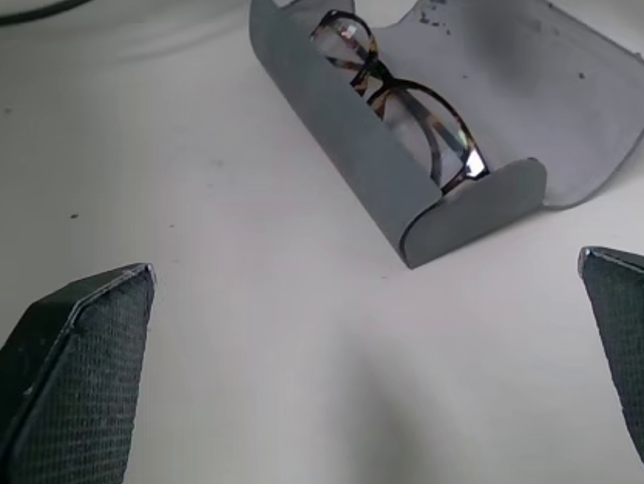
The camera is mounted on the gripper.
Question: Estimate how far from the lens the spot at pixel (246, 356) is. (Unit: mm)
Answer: 192 mm

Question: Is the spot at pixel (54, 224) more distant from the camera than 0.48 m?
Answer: No

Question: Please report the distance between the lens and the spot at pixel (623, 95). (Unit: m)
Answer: 0.233 m

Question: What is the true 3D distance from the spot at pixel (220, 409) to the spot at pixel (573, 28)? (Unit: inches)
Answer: 7.6 in

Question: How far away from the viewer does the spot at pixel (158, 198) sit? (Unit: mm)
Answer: 241 mm

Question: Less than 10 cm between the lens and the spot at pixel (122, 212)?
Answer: No

